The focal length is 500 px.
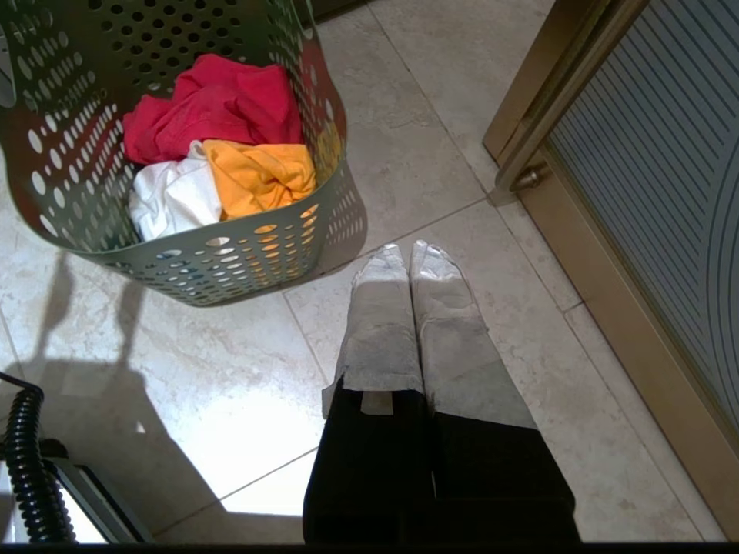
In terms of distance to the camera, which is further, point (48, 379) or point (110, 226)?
point (48, 379)

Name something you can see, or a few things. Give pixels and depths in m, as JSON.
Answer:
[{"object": "ribbed grey sliding door", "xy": [725, 231], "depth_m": 0.458}]

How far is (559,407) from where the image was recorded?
652 mm

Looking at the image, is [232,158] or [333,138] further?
[232,158]

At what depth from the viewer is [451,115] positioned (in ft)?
2.511

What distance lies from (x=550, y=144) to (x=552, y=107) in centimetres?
14.1

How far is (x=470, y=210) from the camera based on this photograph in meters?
0.720

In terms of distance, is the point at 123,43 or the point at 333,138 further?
the point at 123,43

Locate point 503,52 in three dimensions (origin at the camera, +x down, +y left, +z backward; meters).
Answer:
(-0.365, -0.218, -0.807)

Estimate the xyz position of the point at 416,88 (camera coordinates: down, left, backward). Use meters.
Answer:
(-0.295, -0.072, -0.775)

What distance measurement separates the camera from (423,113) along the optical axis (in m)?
0.763

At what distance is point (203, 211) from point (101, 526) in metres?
0.326

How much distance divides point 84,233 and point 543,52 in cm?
51.6

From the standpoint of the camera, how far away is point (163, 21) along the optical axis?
60.8cm

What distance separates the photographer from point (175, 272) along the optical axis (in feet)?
1.443

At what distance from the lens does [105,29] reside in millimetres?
584

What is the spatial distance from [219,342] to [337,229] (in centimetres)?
22.0

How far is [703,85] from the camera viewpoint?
421mm
